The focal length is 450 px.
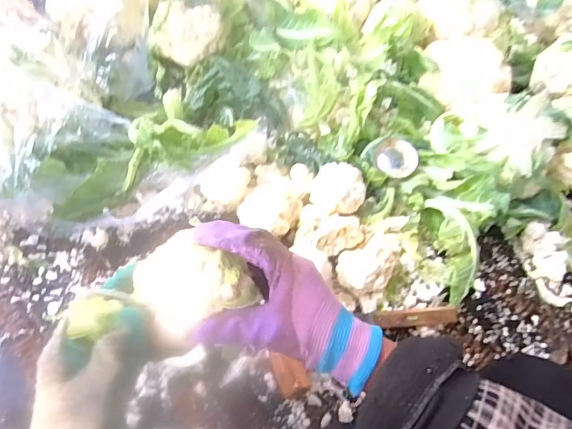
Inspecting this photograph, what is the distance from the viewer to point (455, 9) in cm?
79.0

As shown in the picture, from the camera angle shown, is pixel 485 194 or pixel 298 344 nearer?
pixel 298 344

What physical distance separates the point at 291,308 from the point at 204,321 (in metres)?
0.067

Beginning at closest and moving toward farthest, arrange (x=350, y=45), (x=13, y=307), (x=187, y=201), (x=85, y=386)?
1. (x=85, y=386)
2. (x=13, y=307)
3. (x=187, y=201)
4. (x=350, y=45)

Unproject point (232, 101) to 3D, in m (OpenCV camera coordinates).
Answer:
(-0.090, -0.193, 0.784)

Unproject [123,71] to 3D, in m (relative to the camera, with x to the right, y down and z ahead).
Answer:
(-0.270, -0.239, 0.781)

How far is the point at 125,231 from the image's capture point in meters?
0.634

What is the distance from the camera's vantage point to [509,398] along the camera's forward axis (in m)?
0.338

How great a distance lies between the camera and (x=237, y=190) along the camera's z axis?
66.1 centimetres

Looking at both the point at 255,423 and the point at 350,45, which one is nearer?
the point at 255,423

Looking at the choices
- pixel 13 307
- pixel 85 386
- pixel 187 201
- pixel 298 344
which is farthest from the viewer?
pixel 187 201

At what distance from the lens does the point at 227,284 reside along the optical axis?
1.189 feet

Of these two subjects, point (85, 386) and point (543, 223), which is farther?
point (543, 223)

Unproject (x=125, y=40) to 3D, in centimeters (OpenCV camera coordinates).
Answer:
(-26.1, -28.6, 76.8)

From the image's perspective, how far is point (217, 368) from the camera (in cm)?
52.7

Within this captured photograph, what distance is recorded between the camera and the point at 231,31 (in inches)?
31.68

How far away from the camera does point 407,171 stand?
2.128 feet

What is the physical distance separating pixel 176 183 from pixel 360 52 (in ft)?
1.215

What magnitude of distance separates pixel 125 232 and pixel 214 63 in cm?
31.0

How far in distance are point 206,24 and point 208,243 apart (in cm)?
50.8

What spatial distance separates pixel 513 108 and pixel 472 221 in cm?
17.7

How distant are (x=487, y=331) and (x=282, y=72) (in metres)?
0.532

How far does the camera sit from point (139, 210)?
0.638 metres
